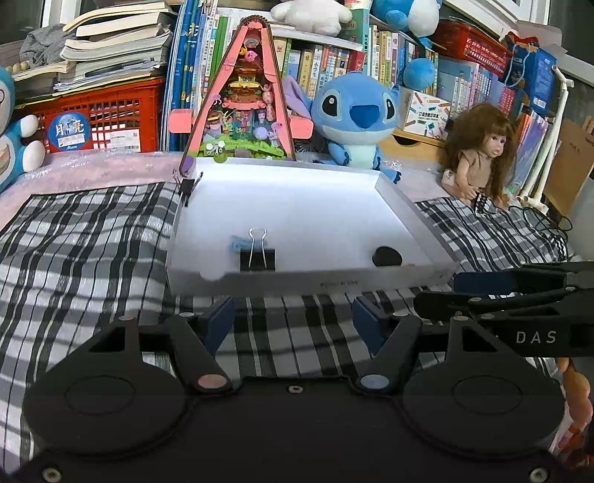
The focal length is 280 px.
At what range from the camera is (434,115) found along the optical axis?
53.2 centimetres

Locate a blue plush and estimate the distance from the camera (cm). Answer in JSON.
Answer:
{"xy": [356, 111], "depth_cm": 38.1}

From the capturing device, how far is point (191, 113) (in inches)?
14.98

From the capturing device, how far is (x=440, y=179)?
57.3 cm

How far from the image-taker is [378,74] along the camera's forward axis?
517 mm

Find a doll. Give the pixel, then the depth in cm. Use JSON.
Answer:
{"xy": [479, 155], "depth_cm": 49.8}

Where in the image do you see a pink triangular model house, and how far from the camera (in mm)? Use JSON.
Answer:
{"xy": [241, 93], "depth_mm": 356}

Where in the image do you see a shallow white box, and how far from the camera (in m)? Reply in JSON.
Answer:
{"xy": [315, 284], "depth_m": 0.236}

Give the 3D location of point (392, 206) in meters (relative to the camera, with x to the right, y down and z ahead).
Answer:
(0.149, -0.044, 0.409)

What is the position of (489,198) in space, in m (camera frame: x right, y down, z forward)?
(0.452, -0.084, 0.527)

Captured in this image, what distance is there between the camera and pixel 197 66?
0.385 meters

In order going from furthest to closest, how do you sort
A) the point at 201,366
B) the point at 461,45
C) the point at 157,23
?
the point at 461,45 > the point at 157,23 > the point at 201,366

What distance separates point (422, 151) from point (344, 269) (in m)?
0.470

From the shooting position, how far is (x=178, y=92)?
40.4 cm

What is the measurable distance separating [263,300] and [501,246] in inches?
16.08

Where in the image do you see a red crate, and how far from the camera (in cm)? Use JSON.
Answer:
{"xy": [103, 119], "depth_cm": 37.1}

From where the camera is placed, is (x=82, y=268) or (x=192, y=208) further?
(x=192, y=208)

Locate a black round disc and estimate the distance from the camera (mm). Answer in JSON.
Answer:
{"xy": [386, 256], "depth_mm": 297}

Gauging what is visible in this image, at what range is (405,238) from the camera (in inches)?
13.85

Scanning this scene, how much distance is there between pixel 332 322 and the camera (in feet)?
0.744

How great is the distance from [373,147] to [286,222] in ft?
0.750

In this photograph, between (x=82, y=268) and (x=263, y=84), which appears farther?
(x=263, y=84)

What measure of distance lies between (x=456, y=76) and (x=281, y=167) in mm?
484
